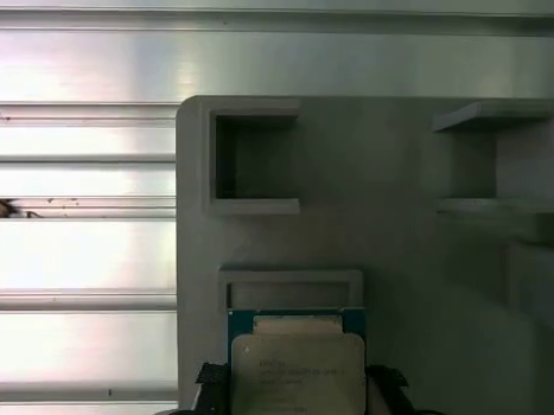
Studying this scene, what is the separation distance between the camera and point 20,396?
0.202m

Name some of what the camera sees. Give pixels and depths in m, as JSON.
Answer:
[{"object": "grey fixture plate", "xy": [401, 244], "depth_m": 0.199}, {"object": "slatted aluminium worktop", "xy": [57, 257], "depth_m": 0.198}]

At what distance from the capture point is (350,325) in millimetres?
149

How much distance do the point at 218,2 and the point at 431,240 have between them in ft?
0.442

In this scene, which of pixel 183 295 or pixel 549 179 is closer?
pixel 549 179

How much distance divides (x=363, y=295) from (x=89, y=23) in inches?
6.44

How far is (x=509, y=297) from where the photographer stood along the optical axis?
201mm

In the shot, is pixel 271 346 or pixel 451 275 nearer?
pixel 271 346

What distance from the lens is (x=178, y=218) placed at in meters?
0.195

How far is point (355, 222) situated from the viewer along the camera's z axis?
0.197m

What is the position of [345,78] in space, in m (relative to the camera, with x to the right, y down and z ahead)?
(0.029, -0.055, 0.200)

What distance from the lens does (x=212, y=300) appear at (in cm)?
19.6

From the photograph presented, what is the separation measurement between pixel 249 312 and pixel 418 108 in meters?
0.112

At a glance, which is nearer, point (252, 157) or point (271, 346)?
point (271, 346)

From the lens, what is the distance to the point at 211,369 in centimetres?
14.4

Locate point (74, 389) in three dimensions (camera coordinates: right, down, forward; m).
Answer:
(-0.088, 0.079, 0.202)

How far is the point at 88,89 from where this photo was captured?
196 mm

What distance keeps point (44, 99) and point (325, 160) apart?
0.398 ft
